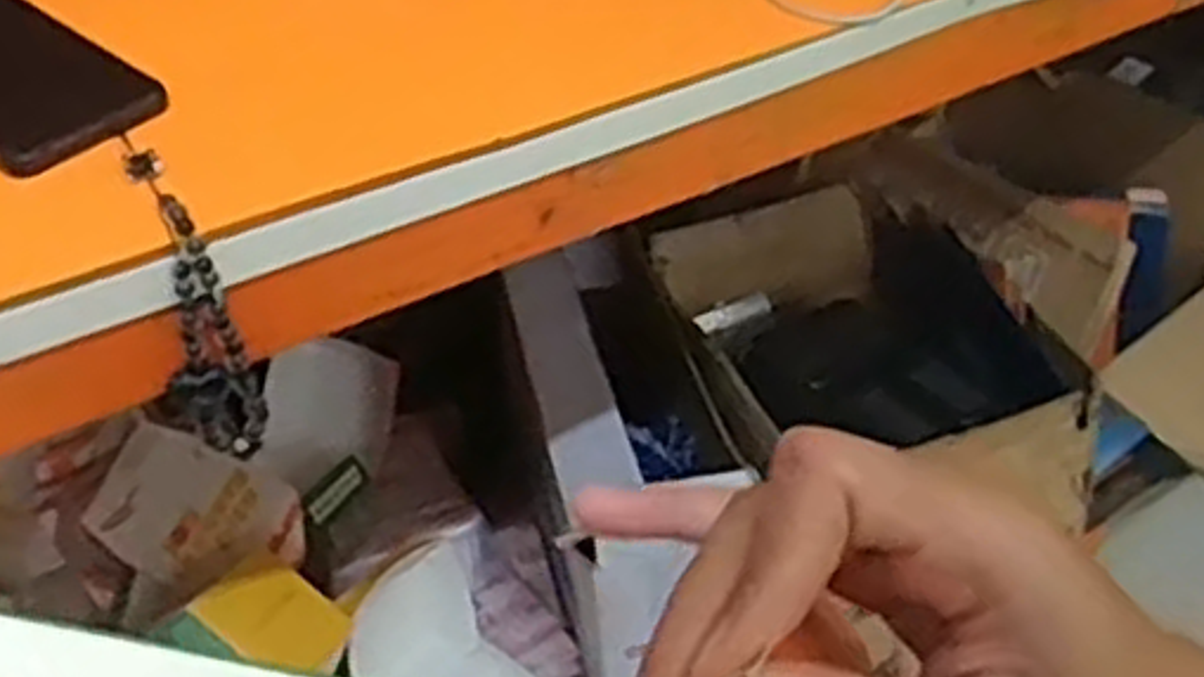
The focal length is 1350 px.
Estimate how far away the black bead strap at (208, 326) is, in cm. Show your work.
Edges: (123, 138), (248, 457)
Physical span ≈ 14.4 cm
Span in the image = √((248 − 123)² + (457 − 138)²) = 343 px
Distance = focal length × physical span / span in the image = 1350 × 14.4 / 343 = 56.7 cm
